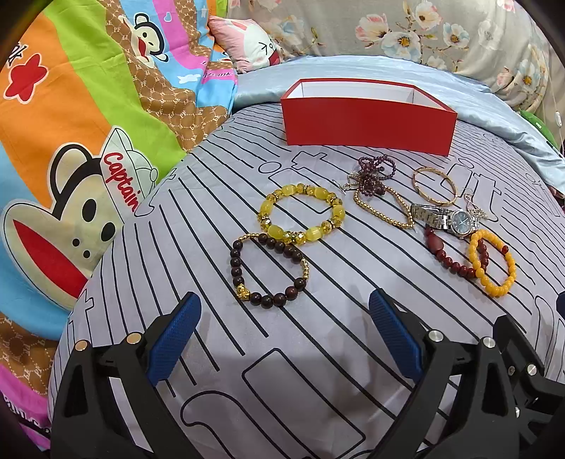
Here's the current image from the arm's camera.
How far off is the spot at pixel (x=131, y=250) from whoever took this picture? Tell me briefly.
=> Around 18 cm.
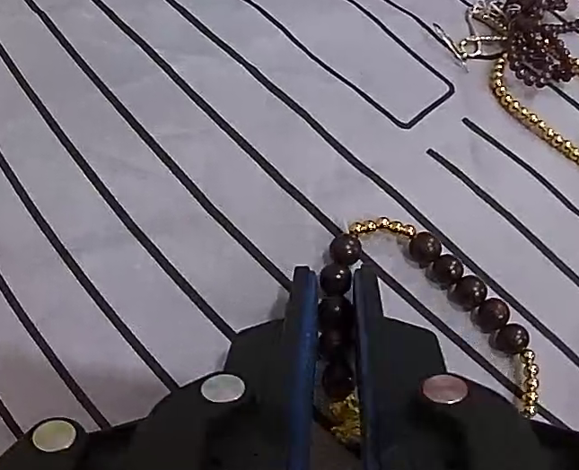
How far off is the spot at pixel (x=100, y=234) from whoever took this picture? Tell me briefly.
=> Around 14 cm.
